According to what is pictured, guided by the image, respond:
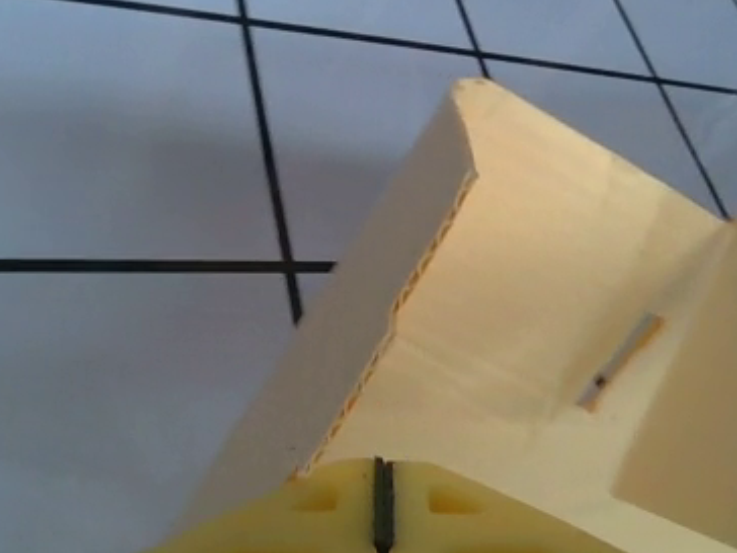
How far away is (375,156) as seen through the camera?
0.896ft

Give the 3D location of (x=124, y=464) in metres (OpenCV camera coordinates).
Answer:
(-0.057, 0.044, 0.192)

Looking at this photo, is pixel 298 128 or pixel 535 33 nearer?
pixel 298 128

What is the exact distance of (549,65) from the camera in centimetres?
33.9

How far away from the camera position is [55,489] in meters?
0.184

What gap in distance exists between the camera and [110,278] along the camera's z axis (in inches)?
8.41

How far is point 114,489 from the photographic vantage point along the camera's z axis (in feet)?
0.621

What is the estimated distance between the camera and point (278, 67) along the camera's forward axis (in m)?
0.275

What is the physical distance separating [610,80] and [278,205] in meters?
0.184

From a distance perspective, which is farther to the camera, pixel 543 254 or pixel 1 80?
pixel 1 80

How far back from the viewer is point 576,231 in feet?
0.375

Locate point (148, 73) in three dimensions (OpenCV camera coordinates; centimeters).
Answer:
(-7.0, -6.5, 25.2)

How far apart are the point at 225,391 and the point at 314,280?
0.045 metres

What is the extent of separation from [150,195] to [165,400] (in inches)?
2.42

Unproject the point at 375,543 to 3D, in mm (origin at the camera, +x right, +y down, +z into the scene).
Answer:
(1, 24, 73)

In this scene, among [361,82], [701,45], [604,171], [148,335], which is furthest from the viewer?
[701,45]

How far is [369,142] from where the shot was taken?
0.902ft

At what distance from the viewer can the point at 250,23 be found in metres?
0.280

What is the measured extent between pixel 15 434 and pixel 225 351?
0.180 ft

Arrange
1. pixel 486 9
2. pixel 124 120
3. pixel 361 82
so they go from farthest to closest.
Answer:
pixel 486 9, pixel 361 82, pixel 124 120

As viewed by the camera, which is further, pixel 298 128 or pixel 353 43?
pixel 353 43

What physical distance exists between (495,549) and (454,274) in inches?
1.85

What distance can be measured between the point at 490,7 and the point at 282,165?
14.6cm
